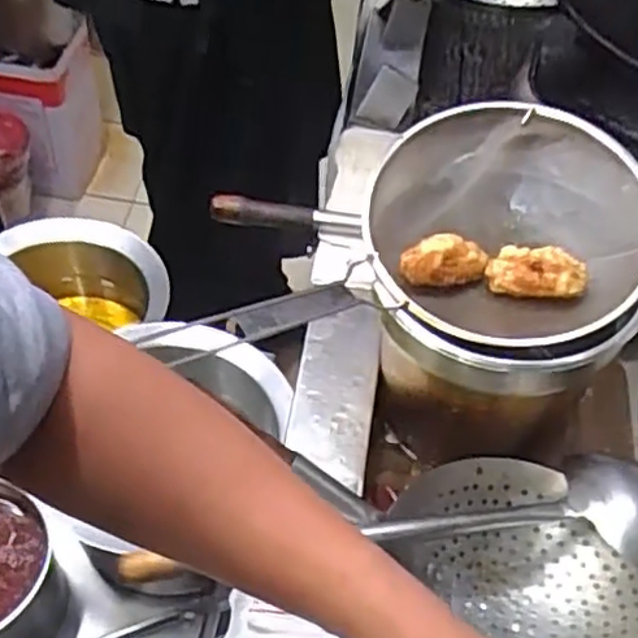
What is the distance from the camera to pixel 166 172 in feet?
3.462

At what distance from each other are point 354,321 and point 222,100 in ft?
0.951

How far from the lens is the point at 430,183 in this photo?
2.417ft

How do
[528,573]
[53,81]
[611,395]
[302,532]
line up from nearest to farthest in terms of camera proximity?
[302,532] → [528,573] → [611,395] → [53,81]

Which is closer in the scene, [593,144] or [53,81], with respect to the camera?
[593,144]

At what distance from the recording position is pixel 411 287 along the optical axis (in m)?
0.660

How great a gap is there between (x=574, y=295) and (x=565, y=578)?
0.843 feet

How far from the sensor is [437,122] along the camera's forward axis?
2.420 ft

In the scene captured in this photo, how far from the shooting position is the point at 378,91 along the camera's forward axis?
0.989m

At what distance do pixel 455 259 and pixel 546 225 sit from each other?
0.121 m

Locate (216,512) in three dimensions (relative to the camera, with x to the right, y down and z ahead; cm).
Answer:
(-4.6, 8.6, 34.9)

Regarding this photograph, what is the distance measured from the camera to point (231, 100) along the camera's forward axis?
920mm

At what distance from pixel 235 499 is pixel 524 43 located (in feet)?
3.265

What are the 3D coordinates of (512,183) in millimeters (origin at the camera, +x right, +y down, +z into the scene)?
(171, -116, 738)

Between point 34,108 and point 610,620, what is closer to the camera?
point 610,620

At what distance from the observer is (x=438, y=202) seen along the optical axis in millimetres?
733

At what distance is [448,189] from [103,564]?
0.564 meters

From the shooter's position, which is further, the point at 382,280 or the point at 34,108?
the point at 34,108

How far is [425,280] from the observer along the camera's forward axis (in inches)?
25.88

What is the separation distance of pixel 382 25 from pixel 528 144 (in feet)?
1.456

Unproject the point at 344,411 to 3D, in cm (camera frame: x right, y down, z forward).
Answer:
(2.4, 8.8, 74.9)

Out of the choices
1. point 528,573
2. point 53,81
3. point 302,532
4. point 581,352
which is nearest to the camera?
point 302,532

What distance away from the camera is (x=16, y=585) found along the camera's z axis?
798 millimetres
